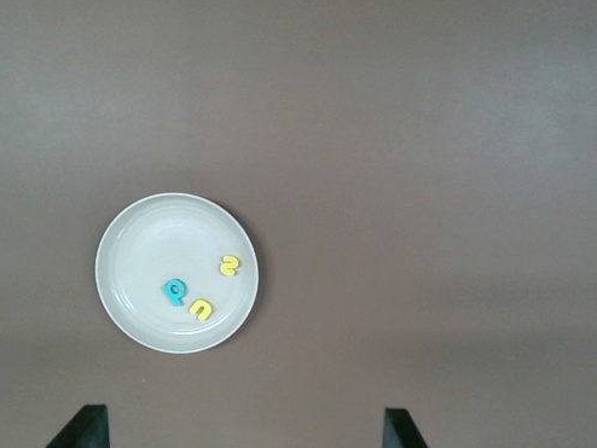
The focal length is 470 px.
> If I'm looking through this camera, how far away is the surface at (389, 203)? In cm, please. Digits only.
57.6
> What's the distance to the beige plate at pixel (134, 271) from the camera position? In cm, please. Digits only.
57.3
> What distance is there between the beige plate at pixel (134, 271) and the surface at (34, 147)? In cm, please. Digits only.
19.4
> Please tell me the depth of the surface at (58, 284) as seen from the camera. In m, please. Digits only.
0.582
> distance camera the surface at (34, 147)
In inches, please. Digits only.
22.2
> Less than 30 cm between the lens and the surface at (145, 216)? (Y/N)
N
